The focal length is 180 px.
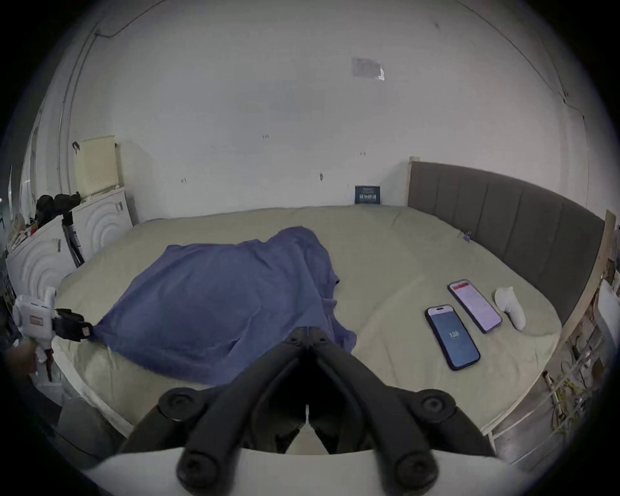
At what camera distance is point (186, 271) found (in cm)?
44.9

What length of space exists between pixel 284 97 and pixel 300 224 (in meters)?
0.833

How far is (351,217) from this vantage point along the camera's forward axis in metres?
0.859

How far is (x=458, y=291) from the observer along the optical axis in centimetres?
34.1

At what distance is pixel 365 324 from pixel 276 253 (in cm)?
31.1

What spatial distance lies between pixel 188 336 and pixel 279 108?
1.201 metres

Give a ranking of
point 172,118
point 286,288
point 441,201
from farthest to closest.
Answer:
point 172,118 → point 441,201 → point 286,288

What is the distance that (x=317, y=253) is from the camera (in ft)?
1.707

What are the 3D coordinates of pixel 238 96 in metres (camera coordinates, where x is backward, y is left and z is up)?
(-0.837, 0.452, 0.961)

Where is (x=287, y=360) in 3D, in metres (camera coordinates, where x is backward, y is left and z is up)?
(-0.074, 0.010, -0.051)

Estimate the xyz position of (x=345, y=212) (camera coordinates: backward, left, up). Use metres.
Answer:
(-0.956, -0.190, 0.191)

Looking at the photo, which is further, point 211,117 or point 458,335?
point 211,117

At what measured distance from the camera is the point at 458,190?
59.7cm

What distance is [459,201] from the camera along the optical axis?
598mm

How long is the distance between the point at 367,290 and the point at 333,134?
999mm

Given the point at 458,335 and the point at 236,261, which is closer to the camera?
the point at 458,335

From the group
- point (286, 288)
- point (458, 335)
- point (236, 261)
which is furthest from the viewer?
point (236, 261)

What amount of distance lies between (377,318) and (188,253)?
1.978 ft

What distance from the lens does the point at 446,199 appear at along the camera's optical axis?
68.3cm

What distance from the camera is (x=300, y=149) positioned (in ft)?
3.368

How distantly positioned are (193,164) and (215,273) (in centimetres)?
102.0

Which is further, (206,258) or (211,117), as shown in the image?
(211,117)

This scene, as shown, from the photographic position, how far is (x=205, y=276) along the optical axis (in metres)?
0.430
